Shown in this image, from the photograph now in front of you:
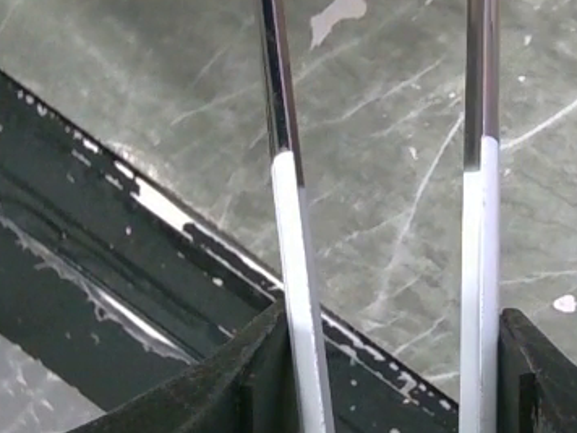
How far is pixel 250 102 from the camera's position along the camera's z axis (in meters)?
0.359

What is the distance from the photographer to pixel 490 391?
0.405ft

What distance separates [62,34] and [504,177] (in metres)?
0.236

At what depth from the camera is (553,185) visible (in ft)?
1.034

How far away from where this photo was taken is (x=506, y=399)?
12.3cm

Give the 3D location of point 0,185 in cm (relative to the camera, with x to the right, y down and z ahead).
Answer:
(-14.7, -1.6, 40.4)

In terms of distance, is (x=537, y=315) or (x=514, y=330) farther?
(x=537, y=315)

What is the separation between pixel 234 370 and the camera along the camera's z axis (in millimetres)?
108

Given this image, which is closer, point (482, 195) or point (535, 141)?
point (482, 195)

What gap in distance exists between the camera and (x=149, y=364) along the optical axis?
38.6cm

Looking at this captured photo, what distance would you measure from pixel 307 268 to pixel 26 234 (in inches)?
11.94

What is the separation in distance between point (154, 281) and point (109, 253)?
1.11 inches

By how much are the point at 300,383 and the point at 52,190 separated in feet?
0.971

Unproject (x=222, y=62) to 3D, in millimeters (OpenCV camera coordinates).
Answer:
(-30, -76, 362)

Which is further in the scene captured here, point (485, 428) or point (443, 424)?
point (443, 424)

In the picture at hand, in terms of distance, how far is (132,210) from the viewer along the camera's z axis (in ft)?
1.264

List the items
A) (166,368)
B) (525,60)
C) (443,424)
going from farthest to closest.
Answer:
1. (166,368)
2. (443,424)
3. (525,60)

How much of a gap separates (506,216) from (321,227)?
92 millimetres

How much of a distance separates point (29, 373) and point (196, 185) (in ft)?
0.464

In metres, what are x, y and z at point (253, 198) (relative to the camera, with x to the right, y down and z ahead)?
(-0.016, -0.009, 0.364)

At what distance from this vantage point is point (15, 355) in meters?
0.413

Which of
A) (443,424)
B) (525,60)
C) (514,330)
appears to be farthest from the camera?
(443,424)

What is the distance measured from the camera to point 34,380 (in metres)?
0.411
